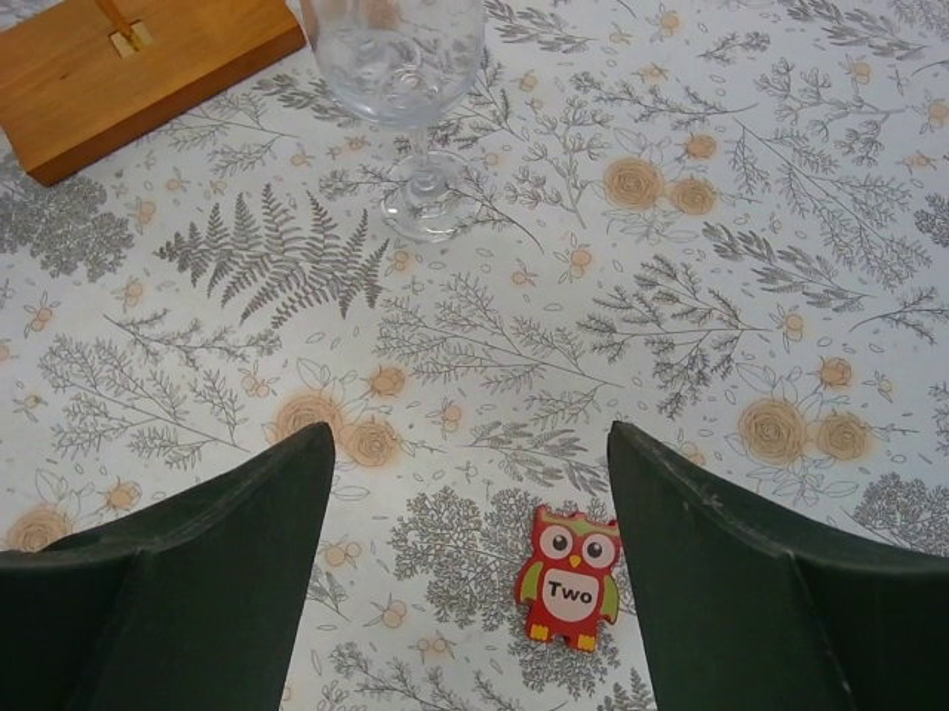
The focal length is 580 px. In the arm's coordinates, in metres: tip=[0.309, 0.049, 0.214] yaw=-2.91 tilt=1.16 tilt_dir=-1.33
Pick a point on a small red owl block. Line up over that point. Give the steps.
Small red owl block: at (568, 585)
Where the gripper would land: (485, 492)
Gap right in the picture ≈ 0.044 m
Gap up in the picture ≈ -0.050 m
Picture right, in the arm's axes = (cos(yaw), sin(yaw)) = (cos(-2.91), sin(-2.91)) = (-0.973, -0.230)
Picture up, in the arm's axes = (-sin(yaw), cos(yaw)) = (0.230, -0.973)
Move = gap right · picture right + gap up · picture up = 0.044 · (-0.973, -0.230) + (-0.050) · (0.230, -0.973) = (-0.054, 0.039) m
Target = tip + move = (0.309, 0.049) + (-0.054, 0.039) = (0.255, 0.088) m
Distance to move = √((-0.054)² + 0.039²) = 0.067 m
Lined up before moving (within 0.02 m)? 0.067 ≥ 0.02, so no
